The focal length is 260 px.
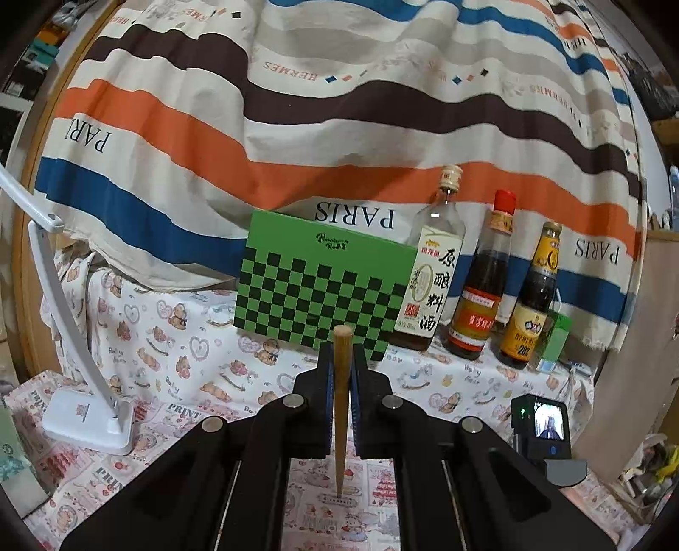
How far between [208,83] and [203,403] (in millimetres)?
439

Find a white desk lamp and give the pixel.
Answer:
[85, 407]

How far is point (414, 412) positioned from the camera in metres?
0.07

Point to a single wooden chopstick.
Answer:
(342, 407)

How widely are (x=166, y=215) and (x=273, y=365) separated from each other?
0.800ft

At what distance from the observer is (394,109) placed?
0.933ft

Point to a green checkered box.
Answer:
(323, 280)

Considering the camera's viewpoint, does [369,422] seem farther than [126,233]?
No

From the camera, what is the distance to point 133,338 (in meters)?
0.30

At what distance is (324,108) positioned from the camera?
0.29 m

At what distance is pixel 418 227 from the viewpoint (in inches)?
12.60

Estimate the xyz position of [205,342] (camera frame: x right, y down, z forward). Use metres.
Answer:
(-0.171, 0.077, 0.300)

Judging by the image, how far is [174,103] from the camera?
228mm

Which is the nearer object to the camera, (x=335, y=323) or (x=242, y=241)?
(x=335, y=323)

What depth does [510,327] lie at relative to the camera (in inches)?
14.06

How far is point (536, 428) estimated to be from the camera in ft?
0.57

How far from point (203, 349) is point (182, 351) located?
0.139 feet

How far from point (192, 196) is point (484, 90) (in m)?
0.47

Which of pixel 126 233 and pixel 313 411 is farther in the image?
pixel 126 233

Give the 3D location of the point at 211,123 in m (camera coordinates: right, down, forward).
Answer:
(-0.159, -0.201, 0.255)
